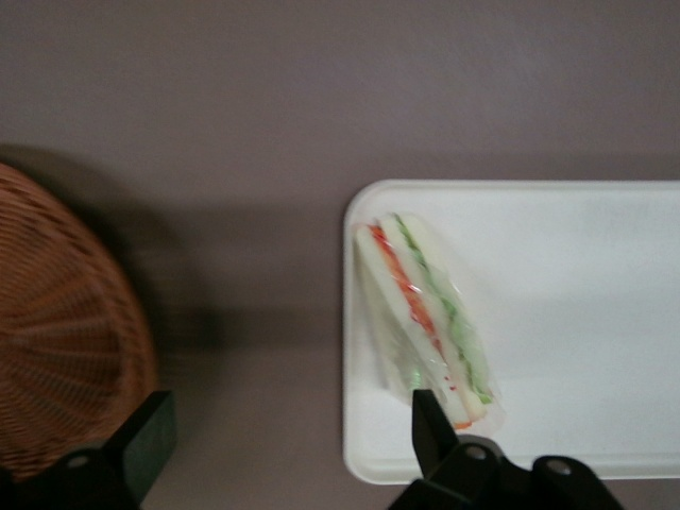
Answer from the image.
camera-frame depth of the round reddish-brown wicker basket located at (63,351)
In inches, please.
It's about 12.3 inches away.
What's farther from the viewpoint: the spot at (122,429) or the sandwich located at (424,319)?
The sandwich located at (424,319) is farther.
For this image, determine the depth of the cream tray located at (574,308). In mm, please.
332 millimetres or so.
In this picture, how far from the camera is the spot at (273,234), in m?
0.310 metres from the camera.
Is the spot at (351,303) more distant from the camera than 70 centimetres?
no
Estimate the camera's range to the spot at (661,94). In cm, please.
It's about 28.9 centimetres away.
